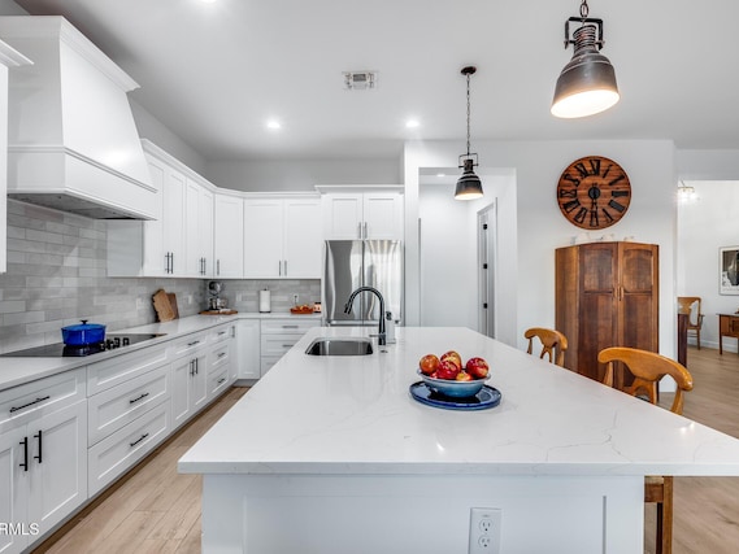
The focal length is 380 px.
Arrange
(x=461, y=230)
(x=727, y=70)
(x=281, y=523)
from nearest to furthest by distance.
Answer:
(x=281, y=523), (x=727, y=70), (x=461, y=230)

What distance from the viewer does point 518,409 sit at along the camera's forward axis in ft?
3.99

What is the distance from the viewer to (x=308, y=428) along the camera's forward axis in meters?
1.03

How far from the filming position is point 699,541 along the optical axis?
6.28 feet

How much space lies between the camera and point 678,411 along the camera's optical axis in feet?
4.67

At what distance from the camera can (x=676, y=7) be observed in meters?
2.24

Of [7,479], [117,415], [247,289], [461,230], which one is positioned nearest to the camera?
[7,479]

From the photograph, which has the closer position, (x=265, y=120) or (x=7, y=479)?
(x=7, y=479)

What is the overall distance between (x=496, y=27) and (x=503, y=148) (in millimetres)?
2151

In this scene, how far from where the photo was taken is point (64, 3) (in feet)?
6.86

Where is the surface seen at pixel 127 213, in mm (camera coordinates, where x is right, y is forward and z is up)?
(-1622, 2517, 427)

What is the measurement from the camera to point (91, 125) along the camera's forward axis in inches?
84.4

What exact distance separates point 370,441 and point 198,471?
40cm

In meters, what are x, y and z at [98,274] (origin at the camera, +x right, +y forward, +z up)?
(-2.03, 2.80, 0.02)

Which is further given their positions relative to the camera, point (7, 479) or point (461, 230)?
point (461, 230)

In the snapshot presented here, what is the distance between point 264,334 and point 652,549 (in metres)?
3.69

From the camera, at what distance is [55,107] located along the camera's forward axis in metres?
1.94

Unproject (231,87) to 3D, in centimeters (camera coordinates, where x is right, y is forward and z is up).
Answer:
(-113, 309, 155)

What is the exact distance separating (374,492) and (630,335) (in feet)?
13.4

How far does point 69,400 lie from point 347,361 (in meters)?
1.37

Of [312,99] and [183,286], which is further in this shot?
[183,286]

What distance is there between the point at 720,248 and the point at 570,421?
8.38 m

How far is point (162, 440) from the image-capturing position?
2777 millimetres
